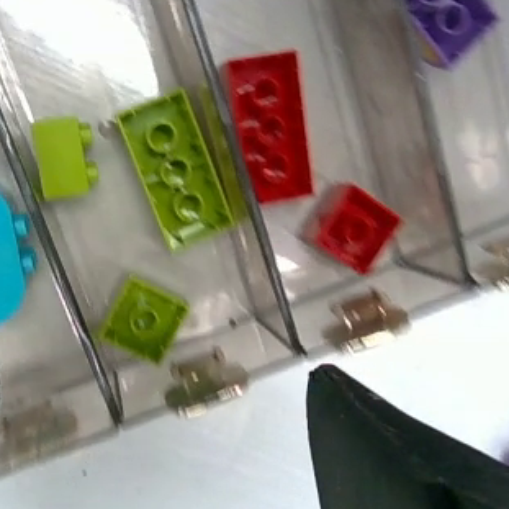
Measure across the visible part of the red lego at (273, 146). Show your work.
True size ≈ 6.4 cm
Edge pixels: (259, 55), (282, 201)
Size in the image = sqrt((282 - 259)^2 + (201 - 55)^2) = 148 px
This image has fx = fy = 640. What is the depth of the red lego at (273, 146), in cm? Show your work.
Distance = focal length * true size / size in the image = 640 * 6.4 / 148 = 27.7 cm
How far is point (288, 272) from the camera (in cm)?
31.6
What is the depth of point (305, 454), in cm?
34.0
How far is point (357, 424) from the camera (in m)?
0.11
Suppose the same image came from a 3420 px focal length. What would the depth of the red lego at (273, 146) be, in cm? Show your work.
Distance = focal length * true size / size in the image = 3420 * 6.4 / 148 = 147.9 cm
